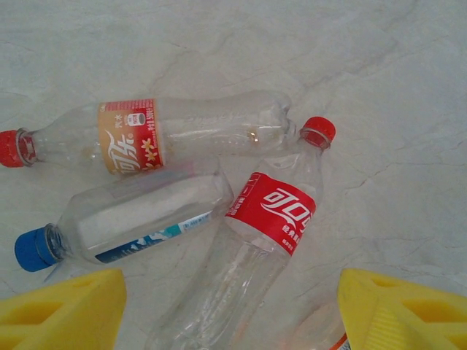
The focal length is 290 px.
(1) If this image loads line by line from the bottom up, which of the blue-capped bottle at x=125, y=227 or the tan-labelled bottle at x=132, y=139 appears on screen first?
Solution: the blue-capped bottle
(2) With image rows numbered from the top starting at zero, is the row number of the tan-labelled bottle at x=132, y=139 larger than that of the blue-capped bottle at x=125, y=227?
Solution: no
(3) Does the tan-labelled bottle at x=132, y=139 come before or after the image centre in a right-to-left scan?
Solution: after
